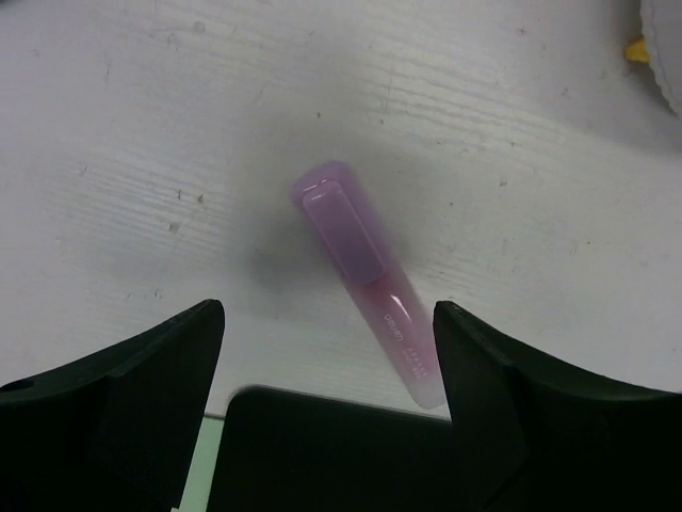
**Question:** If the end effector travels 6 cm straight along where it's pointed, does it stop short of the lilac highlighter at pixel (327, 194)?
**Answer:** No.

